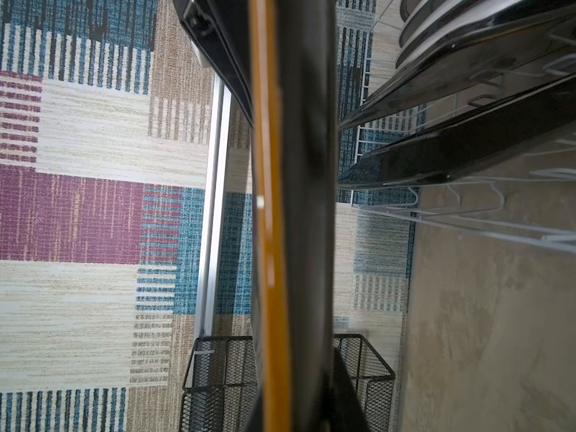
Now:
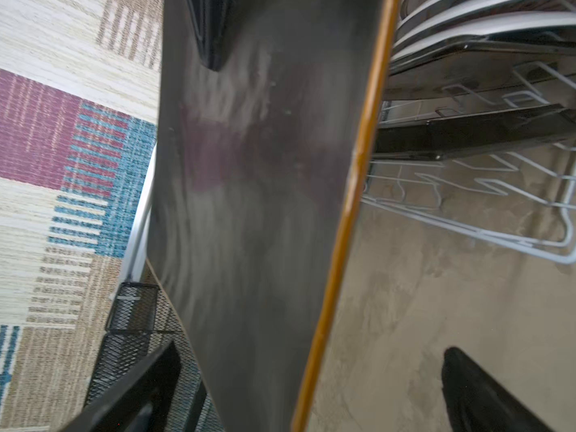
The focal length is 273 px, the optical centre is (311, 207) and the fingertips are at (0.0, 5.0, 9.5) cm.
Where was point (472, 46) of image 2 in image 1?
[462, 43]
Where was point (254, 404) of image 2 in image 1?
out of view
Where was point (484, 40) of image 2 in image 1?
[485, 27]
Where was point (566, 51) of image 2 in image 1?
out of view
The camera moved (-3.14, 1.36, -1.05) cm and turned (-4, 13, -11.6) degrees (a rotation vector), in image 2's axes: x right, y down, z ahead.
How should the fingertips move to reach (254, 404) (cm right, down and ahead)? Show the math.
Match in image 1: out of view, so can't triangulate
Estimated depth ≈ 9.6 cm
Right of the camera ≈ -2.0 cm
Down from the camera ≈ 6.5 cm
Offset = (right, down, depth) - fingertips = (-2.0, 6.5, 9.6) - (0.0, 5.0, 9.5) = (-2.0, 1.5, 0.1) cm
Would the fingertips close on that exact spot? maybe
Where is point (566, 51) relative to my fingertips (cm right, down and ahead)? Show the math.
Match in image 1: out of view, so can't triangulate
Estimated depth ≈ 18.1 cm
Right of the camera ≈ 17.1 cm
Down from the camera ≈ -9.7 cm
Offset = (right, down, depth) - fingertips = (17.1, -9.7, 18.1) - (0.0, 5.0, 9.5) = (17.1, -14.7, 8.6) cm
Would the fingertips close on that exact spot? no
